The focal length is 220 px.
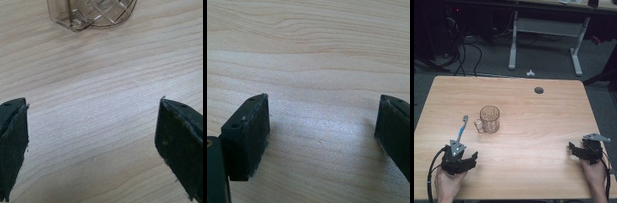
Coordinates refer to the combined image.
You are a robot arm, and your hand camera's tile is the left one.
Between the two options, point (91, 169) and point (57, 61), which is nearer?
point (91, 169)

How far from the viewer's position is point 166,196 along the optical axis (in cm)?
13.7

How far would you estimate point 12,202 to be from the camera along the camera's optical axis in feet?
0.398

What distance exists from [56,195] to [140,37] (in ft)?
0.493

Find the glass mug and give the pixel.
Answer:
(92, 2)

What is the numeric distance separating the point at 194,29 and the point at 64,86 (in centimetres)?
13.8

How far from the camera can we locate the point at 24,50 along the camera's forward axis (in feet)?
0.595

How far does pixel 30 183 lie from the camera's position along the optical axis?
0.421 feet

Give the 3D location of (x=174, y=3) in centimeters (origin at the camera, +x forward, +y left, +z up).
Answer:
(23.7, -7.4, 10.1)

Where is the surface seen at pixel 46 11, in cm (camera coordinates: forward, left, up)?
(21.1, 5.4, 8.9)

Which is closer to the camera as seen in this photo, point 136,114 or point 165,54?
point 136,114

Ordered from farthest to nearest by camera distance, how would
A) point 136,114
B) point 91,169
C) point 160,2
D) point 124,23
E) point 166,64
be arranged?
point 160,2 > point 124,23 > point 166,64 > point 136,114 > point 91,169

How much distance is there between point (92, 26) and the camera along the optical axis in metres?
0.201

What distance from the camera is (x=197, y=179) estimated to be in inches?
2.93

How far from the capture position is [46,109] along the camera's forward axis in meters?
0.155

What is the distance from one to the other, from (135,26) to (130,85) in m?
0.069

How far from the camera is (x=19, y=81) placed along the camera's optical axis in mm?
165

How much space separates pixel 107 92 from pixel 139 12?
103 mm
